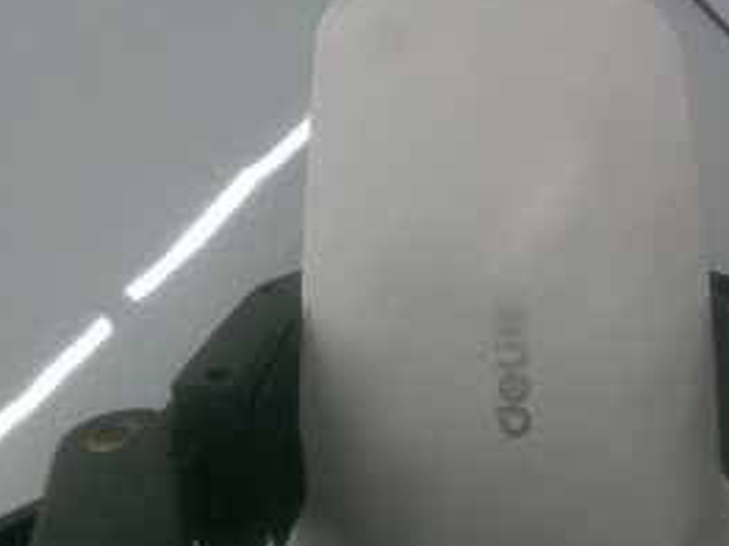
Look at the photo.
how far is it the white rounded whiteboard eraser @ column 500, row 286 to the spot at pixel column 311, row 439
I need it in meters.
~0.034 meters
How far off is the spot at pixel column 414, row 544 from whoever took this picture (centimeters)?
~7.9 centimeters
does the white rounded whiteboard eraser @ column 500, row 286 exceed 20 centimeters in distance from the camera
no
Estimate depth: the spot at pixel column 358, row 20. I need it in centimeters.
~9.8 centimeters
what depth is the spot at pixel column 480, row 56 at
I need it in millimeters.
~93 millimeters
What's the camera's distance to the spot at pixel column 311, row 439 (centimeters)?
~8.4 centimeters
